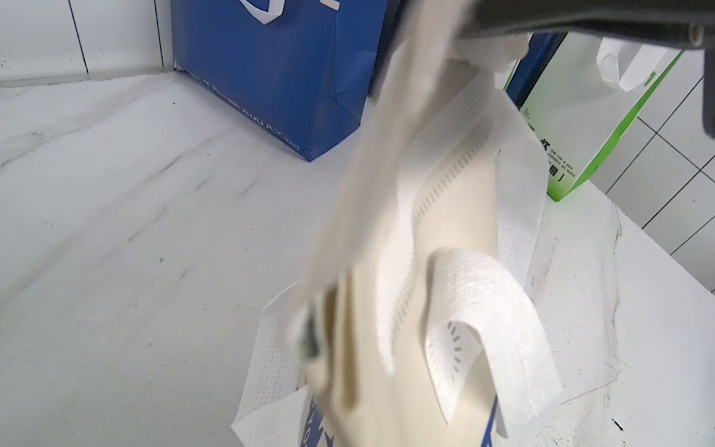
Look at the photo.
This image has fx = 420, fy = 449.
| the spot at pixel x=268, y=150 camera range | 47.7 centimeters |
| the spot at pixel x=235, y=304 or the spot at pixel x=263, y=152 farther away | the spot at pixel x=263, y=152 |
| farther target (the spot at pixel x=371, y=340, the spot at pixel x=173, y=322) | the spot at pixel x=173, y=322 |
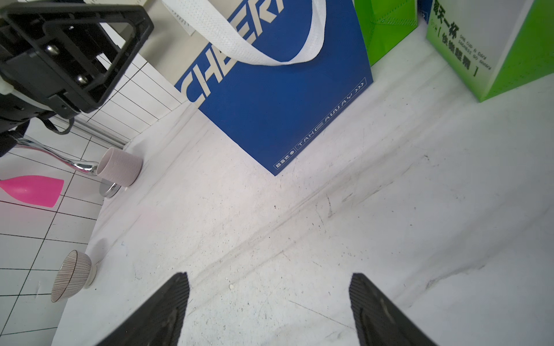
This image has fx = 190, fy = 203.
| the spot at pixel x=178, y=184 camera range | 47.6 centimeters |
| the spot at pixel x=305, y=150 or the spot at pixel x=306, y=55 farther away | the spot at pixel x=305, y=150 |
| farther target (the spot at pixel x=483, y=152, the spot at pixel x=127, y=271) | the spot at pixel x=127, y=271 |
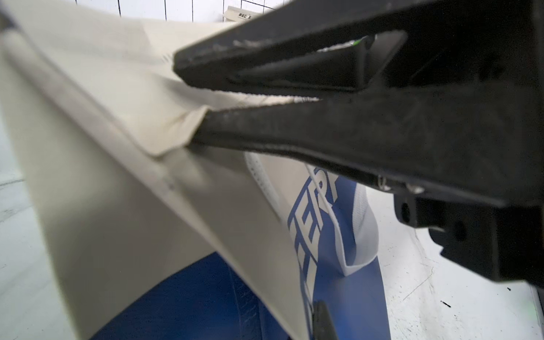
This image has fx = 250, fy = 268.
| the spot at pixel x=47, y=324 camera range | 24.8 centimeters |
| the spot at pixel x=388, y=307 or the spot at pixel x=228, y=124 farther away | the spot at pixel x=388, y=307 |
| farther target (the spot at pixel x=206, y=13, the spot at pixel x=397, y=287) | the spot at pixel x=206, y=13 |
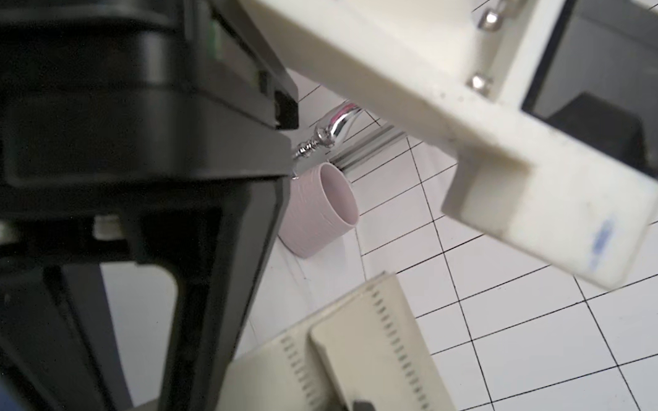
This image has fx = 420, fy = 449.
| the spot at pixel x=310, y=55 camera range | 8.3 centimeters |
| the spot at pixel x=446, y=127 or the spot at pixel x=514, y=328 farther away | the spot at pixel x=514, y=328 |
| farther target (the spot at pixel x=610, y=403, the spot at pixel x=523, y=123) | the spot at pixel x=610, y=403 |
